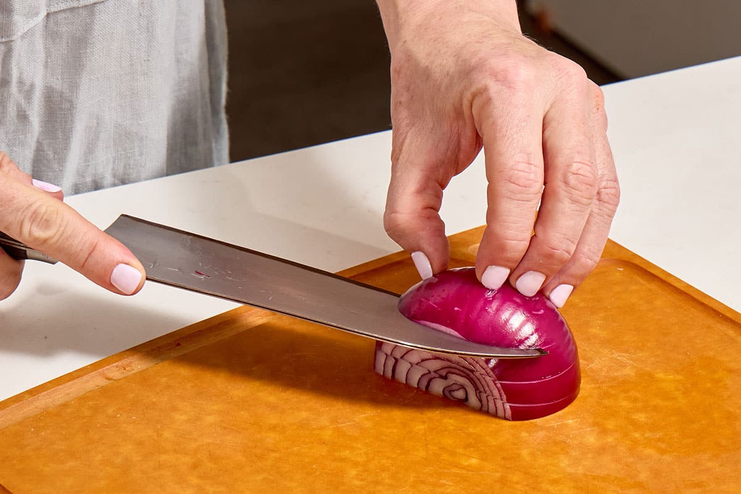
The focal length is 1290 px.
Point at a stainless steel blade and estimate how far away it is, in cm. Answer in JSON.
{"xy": [283, 289], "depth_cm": 54.4}
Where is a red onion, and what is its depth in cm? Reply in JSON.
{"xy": [490, 328], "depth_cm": 52.7}
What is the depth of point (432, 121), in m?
0.559
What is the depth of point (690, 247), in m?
0.636
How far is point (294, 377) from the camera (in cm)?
55.1
